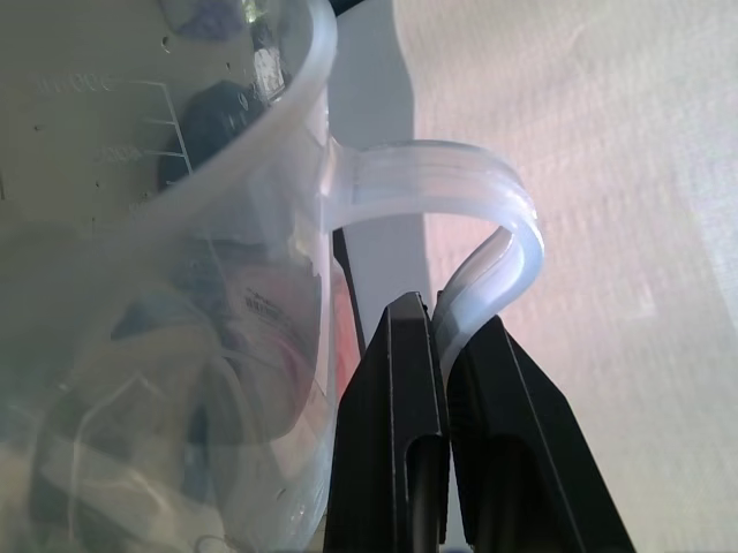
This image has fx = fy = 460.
Operator: Tell me if the point at (361, 179) is nearer to the camera than 3 centimetres.
Robot: no
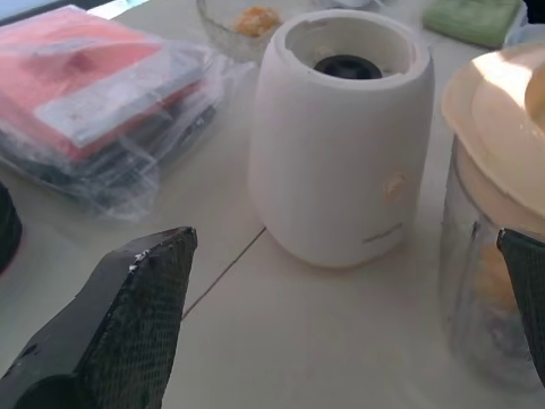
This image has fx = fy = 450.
Operator: Tell me if the point at (449, 22) is nearer to the camera than 39 centimetres.
Robot: no
